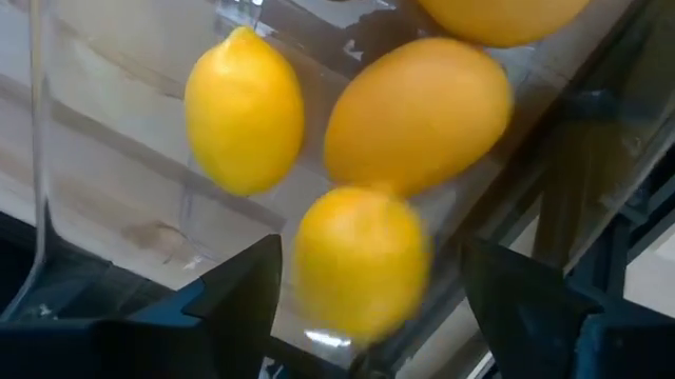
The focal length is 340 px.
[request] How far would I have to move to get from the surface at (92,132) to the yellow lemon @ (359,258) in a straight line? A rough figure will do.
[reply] ~179 mm.
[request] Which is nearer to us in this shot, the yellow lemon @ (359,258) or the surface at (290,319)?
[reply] The yellow lemon @ (359,258).
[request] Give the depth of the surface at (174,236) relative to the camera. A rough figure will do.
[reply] ~221 mm.
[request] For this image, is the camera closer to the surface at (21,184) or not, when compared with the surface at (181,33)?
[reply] No.
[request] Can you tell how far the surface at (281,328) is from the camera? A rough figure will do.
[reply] ~240 mm.
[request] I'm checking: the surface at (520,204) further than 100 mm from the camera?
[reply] Yes.
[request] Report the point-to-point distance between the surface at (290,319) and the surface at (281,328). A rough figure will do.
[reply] ~12 mm.
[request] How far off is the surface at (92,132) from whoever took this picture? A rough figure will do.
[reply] ~197 mm.
